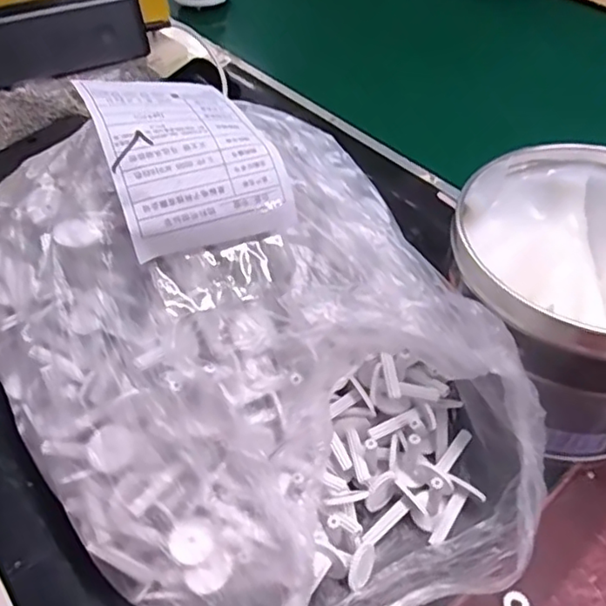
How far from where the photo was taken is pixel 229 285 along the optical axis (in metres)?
0.270

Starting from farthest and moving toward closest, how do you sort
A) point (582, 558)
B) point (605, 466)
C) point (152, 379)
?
point (605, 466) → point (582, 558) → point (152, 379)

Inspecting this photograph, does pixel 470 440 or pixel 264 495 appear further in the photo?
pixel 470 440

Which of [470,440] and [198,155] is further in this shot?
[470,440]

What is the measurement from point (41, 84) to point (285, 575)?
0.389 m

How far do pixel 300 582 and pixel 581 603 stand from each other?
12.2 centimetres

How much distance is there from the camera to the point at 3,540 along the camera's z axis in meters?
0.295

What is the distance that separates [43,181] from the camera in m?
0.292

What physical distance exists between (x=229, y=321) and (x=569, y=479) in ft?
0.607

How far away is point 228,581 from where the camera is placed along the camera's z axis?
9.93 inches

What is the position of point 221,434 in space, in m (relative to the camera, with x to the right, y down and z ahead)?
(-0.035, 0.057, 0.269)

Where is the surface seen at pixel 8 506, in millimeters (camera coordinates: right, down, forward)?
(-146, 101, 308)

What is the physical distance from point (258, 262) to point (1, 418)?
0.580 ft

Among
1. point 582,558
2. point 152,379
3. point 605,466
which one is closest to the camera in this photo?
point 152,379

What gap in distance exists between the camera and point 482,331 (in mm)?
251

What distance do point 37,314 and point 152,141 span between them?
0.302 feet

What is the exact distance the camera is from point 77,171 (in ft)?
0.912

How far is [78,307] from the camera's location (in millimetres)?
264

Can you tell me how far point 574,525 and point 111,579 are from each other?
0.209 m

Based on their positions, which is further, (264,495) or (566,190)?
(566,190)

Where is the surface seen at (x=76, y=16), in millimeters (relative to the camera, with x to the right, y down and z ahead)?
(-168, -213, 445)

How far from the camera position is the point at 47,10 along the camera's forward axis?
0.445m

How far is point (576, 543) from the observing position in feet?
0.940
